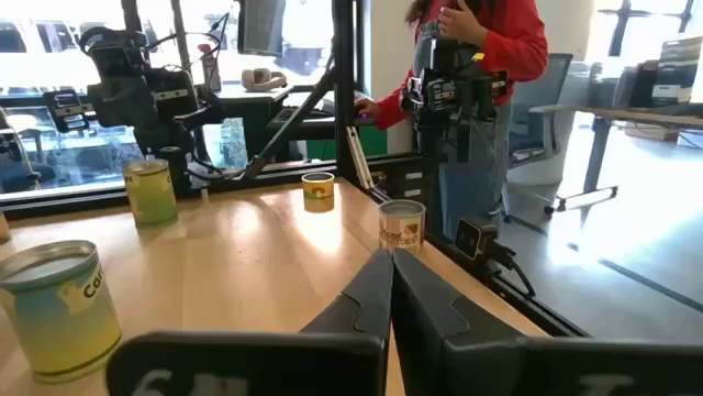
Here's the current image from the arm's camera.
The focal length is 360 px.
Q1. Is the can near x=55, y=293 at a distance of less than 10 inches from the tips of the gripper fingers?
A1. no

